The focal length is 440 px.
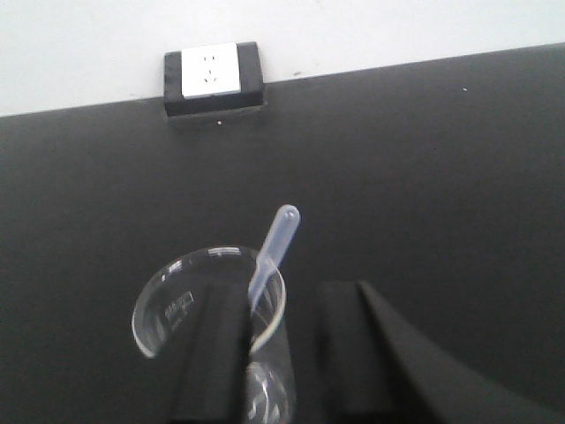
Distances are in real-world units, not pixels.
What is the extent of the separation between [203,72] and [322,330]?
62.0 cm

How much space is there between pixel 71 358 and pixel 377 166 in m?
0.343

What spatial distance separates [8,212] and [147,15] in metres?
0.352

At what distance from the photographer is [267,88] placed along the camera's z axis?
0.708 m

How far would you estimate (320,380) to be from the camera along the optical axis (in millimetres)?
276

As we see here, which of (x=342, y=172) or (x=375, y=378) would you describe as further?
(x=342, y=172)

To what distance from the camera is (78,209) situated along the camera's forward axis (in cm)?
47.9

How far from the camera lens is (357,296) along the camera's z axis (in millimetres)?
101

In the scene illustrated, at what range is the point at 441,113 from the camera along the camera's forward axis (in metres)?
0.569

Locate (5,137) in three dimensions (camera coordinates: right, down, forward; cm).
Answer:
(-42.3, -9.3, 66.5)

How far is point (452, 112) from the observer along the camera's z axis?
0.568m

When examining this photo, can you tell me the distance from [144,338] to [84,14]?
0.605 metres

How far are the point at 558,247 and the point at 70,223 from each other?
45.8 cm

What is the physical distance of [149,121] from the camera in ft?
2.146

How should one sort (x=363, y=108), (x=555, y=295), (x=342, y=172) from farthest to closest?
(x=363, y=108), (x=342, y=172), (x=555, y=295)

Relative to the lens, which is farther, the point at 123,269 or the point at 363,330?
the point at 123,269

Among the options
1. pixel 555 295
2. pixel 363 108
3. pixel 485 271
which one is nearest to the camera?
pixel 555 295

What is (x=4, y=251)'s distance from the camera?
431mm

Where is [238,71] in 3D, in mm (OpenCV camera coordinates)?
(-67, -194, 661)

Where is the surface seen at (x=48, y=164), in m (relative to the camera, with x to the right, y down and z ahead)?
(-0.309, -0.045, 0.575)

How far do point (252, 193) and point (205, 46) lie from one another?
33.0 cm

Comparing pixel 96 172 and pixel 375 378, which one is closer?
pixel 375 378

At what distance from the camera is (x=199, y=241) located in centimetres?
41.1
